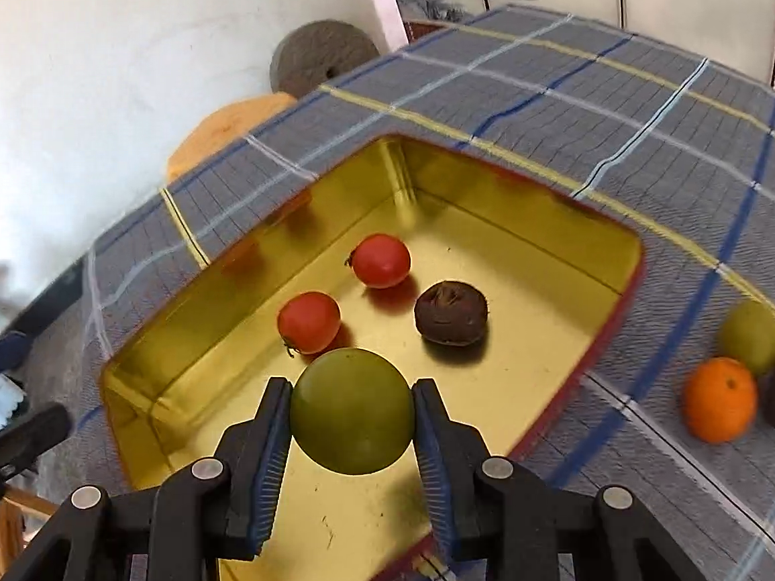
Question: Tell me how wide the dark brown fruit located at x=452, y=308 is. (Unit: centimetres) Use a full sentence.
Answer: The real width of the dark brown fruit located at x=452, y=308 is roughly 3.6cm.

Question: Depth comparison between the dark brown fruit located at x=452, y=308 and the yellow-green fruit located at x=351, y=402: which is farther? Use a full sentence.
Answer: Looking at the dark brown fruit located at x=452, y=308 and the yellow-green fruit located at x=351, y=402, the one further back is the dark brown fruit.

